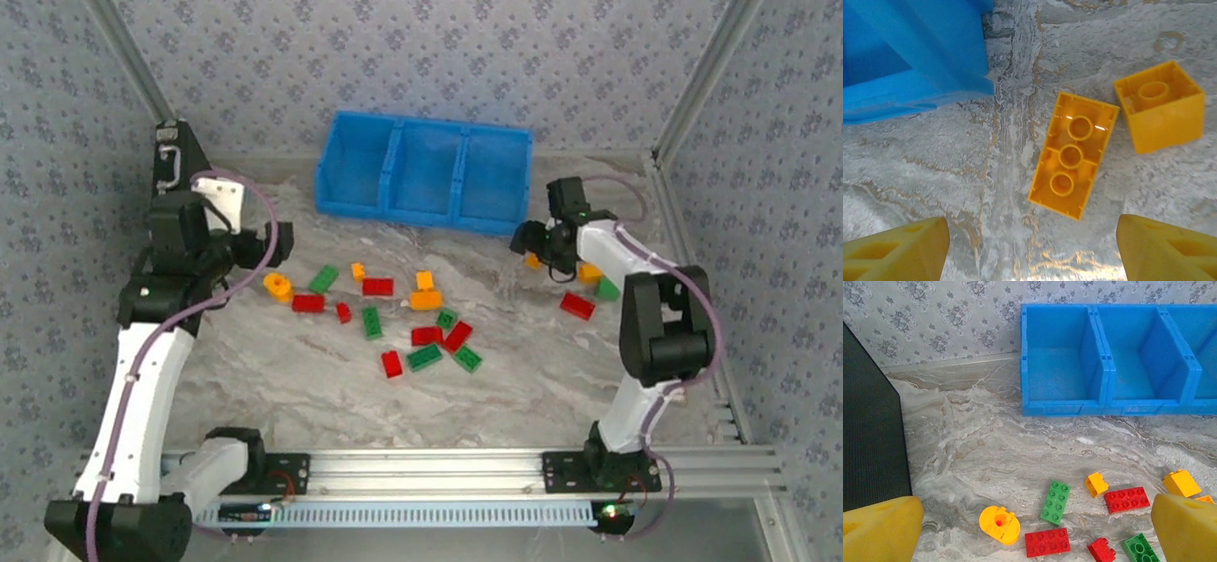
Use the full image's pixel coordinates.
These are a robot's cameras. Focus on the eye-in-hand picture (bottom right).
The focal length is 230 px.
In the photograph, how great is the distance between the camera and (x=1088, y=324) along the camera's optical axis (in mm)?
485

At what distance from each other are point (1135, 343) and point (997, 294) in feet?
1.156

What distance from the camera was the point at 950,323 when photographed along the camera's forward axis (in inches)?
19.99

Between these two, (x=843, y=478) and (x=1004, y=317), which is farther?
(x=1004, y=317)

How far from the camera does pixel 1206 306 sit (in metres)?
0.503

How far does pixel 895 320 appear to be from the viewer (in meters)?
0.479

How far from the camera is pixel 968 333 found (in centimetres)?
53.5

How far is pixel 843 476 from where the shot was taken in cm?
21.8

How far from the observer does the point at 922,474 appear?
0.406m

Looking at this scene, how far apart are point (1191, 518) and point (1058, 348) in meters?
0.547

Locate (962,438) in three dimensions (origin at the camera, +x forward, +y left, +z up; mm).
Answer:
(447, 137, -32)

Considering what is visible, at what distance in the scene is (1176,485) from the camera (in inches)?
14.59

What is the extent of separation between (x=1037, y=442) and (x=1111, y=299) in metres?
0.377

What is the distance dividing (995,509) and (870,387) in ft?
0.868

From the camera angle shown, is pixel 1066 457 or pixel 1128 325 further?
pixel 1128 325

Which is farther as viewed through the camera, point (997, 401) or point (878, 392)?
point (997, 401)

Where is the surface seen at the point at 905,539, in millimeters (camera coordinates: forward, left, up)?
(83, 46, -43)
